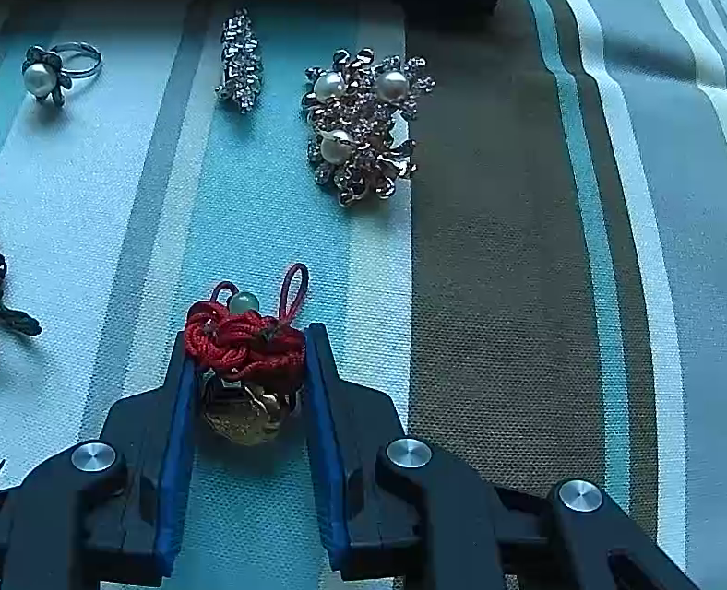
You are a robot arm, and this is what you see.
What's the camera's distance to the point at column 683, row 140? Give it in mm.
Around 172 millimeters.
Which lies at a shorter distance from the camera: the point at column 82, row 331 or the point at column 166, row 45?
The point at column 82, row 331.
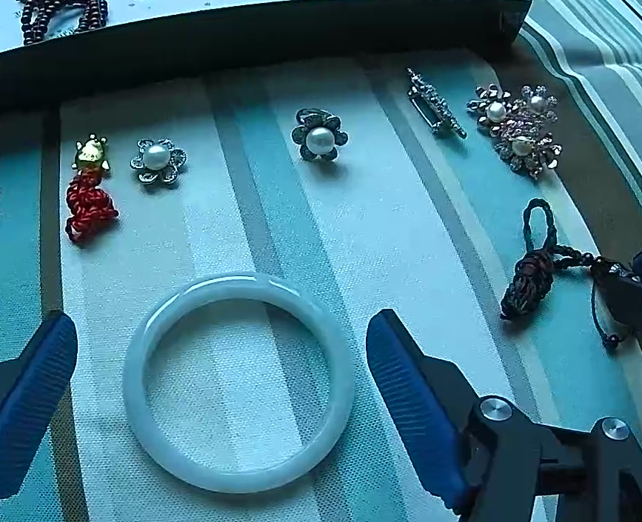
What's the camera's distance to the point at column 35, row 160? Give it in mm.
Around 159 millimeters.
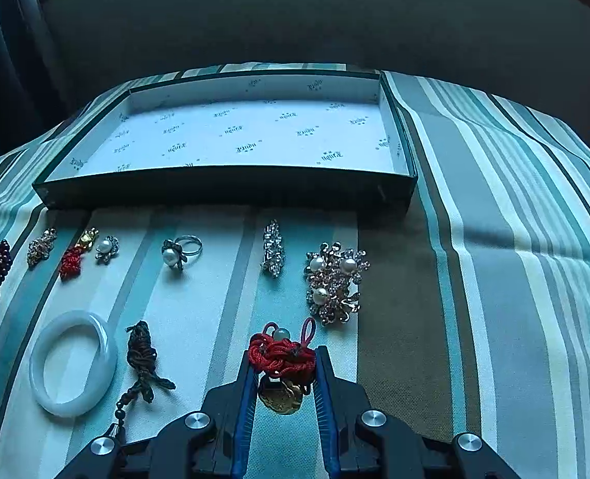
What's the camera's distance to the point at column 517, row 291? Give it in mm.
Around 170 millimeters.
